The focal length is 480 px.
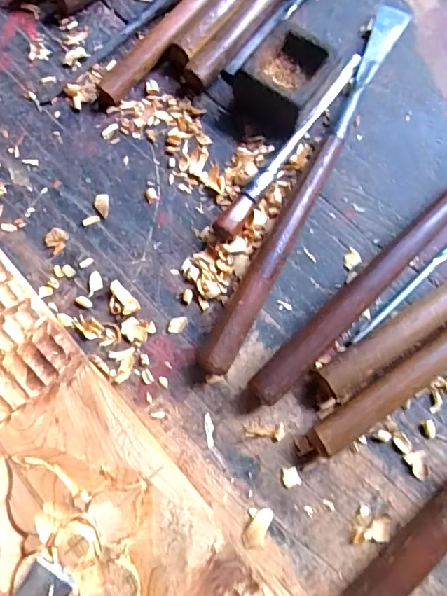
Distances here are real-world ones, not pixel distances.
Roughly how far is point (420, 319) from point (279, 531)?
0.417ft

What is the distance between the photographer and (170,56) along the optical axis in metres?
0.299

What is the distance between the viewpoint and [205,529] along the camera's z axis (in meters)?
0.213

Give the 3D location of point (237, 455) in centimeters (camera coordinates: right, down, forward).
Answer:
(0.7, 7.9, 24.5)

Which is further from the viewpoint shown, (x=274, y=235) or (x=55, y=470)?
(x=274, y=235)

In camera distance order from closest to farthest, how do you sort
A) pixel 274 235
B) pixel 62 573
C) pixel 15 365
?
pixel 62 573, pixel 15 365, pixel 274 235

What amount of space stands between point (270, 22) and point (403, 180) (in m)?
0.132

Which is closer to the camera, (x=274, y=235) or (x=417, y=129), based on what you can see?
(x=274, y=235)

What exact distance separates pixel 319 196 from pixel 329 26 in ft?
0.402

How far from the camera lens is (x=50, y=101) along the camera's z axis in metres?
0.296

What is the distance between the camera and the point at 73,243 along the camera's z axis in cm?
27.3

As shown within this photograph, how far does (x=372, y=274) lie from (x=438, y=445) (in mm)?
94

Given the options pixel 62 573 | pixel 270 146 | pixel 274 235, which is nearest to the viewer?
pixel 62 573

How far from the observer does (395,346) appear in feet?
0.800

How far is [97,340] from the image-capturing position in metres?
0.259

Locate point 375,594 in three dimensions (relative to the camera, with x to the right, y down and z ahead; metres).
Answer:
(0.068, 0.131, 0.217)

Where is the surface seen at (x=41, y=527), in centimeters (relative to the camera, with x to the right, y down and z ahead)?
(-7.8, 9.8, 21.0)

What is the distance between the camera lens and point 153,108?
29.4cm

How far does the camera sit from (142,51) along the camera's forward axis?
290 millimetres

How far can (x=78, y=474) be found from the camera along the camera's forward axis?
218 mm

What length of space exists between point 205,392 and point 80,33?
0.242 metres

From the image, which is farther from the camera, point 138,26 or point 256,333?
point 138,26

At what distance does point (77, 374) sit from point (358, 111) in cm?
22.2
